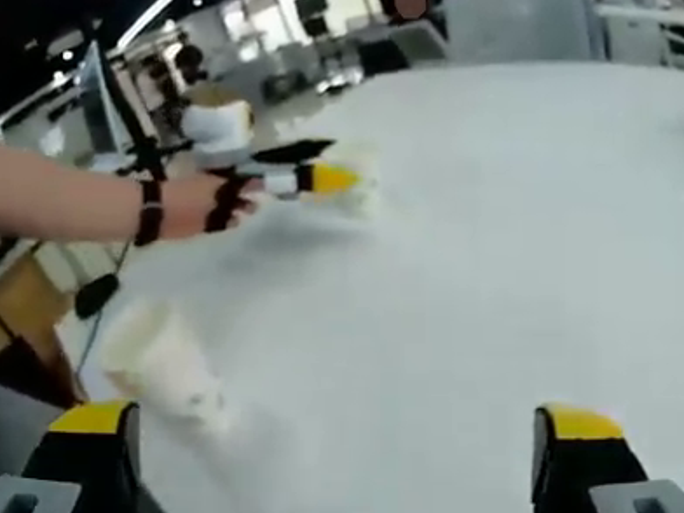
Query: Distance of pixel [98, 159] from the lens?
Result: 73.7 centimeters
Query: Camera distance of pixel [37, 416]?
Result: 25.6 centimeters
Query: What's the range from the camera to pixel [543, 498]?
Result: 6.9 centimeters
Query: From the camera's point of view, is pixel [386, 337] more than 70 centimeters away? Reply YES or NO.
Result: NO
